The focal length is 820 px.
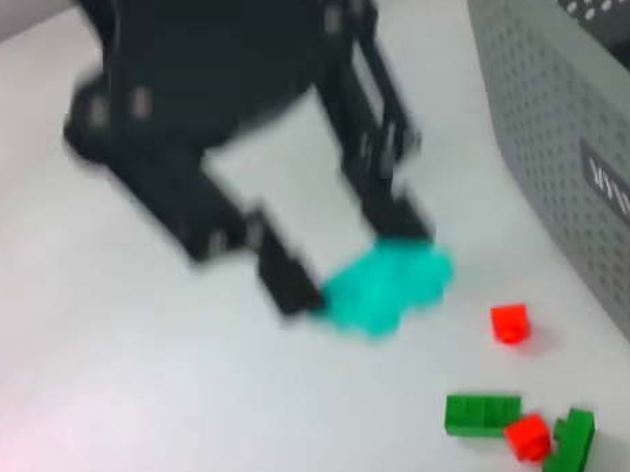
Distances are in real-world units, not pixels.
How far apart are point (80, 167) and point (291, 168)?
0.152 m

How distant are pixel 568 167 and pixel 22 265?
334 millimetres

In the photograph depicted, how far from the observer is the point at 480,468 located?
1.103 ft

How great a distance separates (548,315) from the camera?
1.214 feet

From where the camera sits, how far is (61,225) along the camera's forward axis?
514 mm

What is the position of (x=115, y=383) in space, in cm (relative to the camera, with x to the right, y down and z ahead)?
(-10.2, 7.6, 42.4)

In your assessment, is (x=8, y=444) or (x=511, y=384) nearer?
(x=511, y=384)

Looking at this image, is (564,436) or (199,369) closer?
(564,436)

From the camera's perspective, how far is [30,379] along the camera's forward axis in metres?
0.443

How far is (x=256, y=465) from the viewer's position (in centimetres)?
36.9

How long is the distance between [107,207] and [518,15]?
309 mm

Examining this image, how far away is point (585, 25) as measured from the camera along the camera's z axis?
43.6 centimetres

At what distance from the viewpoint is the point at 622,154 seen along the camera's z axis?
0.853 ft

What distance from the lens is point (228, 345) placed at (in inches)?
16.39

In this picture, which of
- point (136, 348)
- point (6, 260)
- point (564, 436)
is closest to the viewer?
point (564, 436)

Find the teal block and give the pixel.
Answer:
[381, 290]

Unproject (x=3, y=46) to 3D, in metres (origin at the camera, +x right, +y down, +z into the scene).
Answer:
(-0.245, -0.149, 0.667)

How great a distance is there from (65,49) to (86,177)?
0.153m
